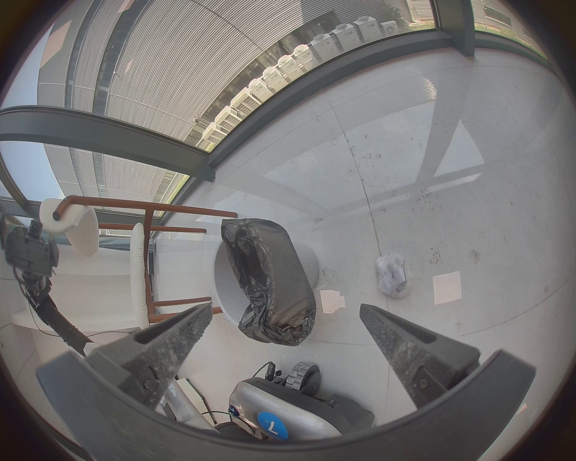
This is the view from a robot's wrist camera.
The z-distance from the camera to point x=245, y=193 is 716 mm.
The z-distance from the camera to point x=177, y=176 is 1046 mm.
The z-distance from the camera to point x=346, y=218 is 438 mm.
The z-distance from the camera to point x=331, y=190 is 470 mm.
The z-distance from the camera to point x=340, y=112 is 461 mm.
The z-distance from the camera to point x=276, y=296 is 265 mm.
